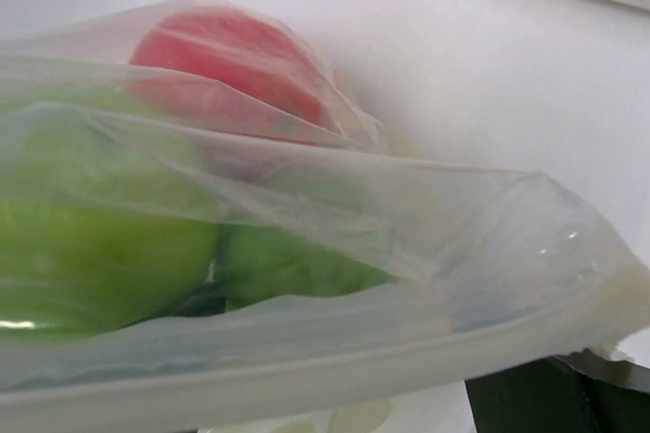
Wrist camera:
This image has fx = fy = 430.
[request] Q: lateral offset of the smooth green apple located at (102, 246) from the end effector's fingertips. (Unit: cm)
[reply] 7.0 cm left.
